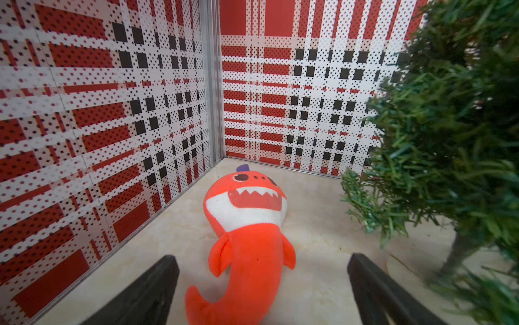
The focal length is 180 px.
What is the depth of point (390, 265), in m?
0.266
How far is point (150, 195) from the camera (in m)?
0.377
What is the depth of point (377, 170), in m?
0.134
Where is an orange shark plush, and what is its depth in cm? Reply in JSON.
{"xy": [247, 239], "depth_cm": 21.5}
